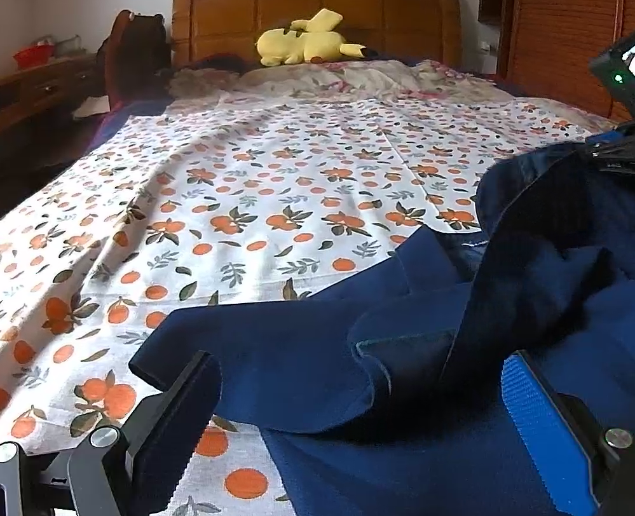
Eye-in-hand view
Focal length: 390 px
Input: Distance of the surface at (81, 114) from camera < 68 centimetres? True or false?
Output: False.
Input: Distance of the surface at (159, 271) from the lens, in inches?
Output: About 13.9 inches.
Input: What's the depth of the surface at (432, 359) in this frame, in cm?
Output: About 18.0 centimetres from the camera.
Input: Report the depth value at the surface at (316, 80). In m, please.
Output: It's about 1.428 metres away.
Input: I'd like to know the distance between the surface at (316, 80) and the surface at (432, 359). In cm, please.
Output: It's about 145.6 centimetres.
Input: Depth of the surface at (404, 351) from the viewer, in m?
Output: Looks like 0.181 metres.
